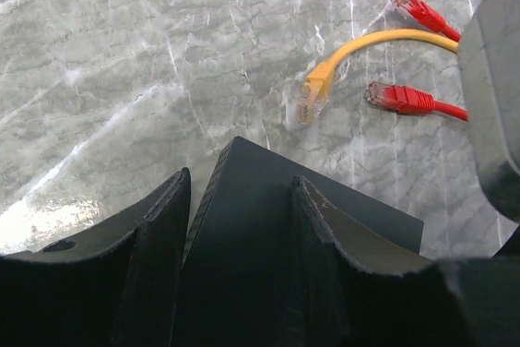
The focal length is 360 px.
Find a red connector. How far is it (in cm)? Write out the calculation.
Location: (405, 100)
Edges: (415, 113), (419, 91)
Span in pixels = √((419 − 415)² + (113 − 91)²) = 22 px
Real span ≈ 1.3 cm
Distance = focal length × real span ÷ span in pixels = 360 × 1.3 ÷ 22 = 21.3 cm
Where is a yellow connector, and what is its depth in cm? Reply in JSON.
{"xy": [319, 81], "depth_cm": 19.7}
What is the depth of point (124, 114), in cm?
16.4
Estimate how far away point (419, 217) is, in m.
0.20
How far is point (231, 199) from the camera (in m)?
0.14
